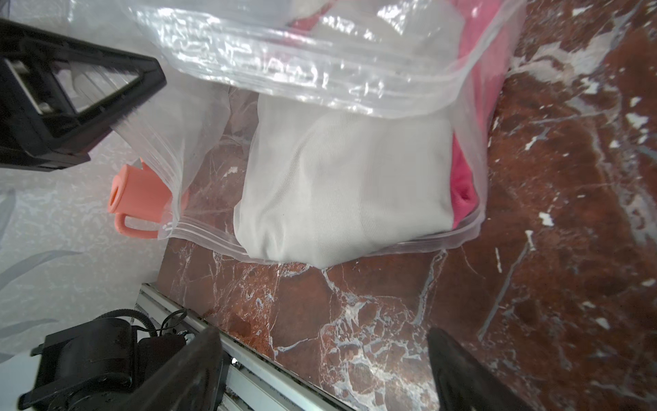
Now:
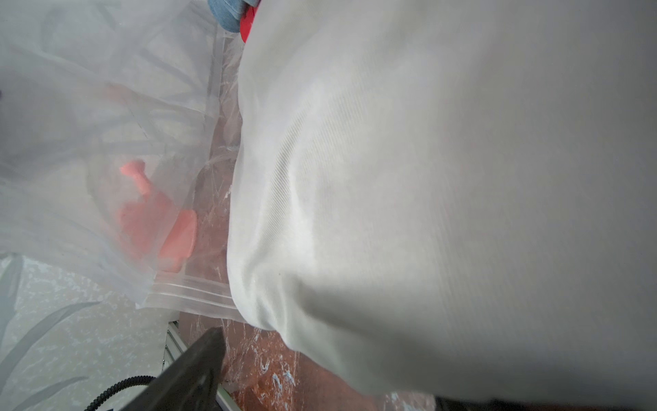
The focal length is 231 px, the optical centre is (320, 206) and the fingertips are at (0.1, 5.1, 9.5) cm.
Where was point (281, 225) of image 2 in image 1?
[289, 186]
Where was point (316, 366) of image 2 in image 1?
[291, 284]
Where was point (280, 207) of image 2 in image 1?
[291, 175]
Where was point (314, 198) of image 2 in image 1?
[314, 171]
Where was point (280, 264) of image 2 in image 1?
[284, 209]
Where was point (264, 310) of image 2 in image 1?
[268, 238]
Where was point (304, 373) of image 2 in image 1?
[282, 291]
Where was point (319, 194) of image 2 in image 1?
[316, 169]
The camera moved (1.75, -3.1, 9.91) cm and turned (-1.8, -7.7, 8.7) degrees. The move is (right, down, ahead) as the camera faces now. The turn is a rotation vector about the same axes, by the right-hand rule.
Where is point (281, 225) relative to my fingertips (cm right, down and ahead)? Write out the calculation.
In image 1: (289, 186)
Lens distortion: small, but non-square pixels can throw off triangulation
Depth ≈ 11.0 cm
Right of the camera = (x - centre x) · depth / focal length = (281 - 320) · 11.0 / 231 = -1.9 cm
Down from the camera = (y - centre y) · depth / focal length = (225 - 206) · 11.0 / 231 = 0.9 cm
Offset = (right, down, depth) - fingertips = (-1.9, 0.9, 11.0) - (0.1, 5.1, 9.5) = (-2.0, -4.2, 1.5) cm
Between the fingers? no
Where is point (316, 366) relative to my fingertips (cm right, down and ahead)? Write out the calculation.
In image 1: (291, 284)
Lens distortion: small
Without the rotation = (291, 284) rotated by (1.8, 7.7, -8.7) degrees = (334, 277)
Disparity in y = 277 - 366 = -89 px
Pixels from centre = 277 - 206 = 71 px
Depth = (focal length · move down - pixels from centre · move ahead) / disparity = (231 · (-3.1) - 71 · 9.91) / (-89) = (-716.1 - 703.61) / (-89) = -1419.71 / (-89) = 16.0 cm
Right of the camera ≈ -0.3 cm
Down from the camera ≈ 10.3 cm
Offset = (right, down, depth) - fingertips = (-0.3, 10.3, 16.0) - (0.1, 5.1, 9.5) = (-0.4, 5.2, 6.5) cm
Between the fingers? no
